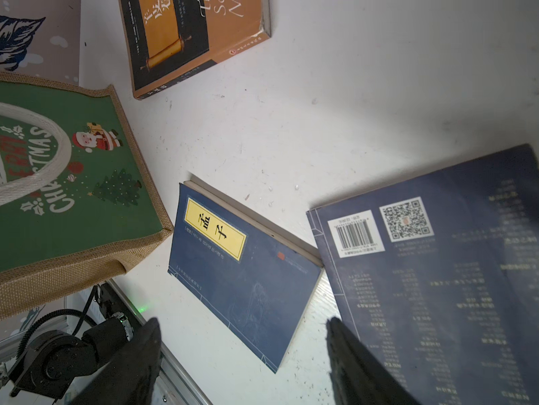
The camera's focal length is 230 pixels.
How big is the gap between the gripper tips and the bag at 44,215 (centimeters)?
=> I'd put it at 26.3 cm.
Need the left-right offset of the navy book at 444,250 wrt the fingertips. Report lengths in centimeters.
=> 12.7 cm to the right to line up with the navy book at 444,250.
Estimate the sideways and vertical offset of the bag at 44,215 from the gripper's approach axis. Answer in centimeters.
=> Aligning the claw with the bag at 44,215 in the tool frame takes 21.6 cm to the left and 3.5 cm down.
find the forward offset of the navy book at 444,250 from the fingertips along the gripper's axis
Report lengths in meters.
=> Looks like 0.054 m.
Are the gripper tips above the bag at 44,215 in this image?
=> No.
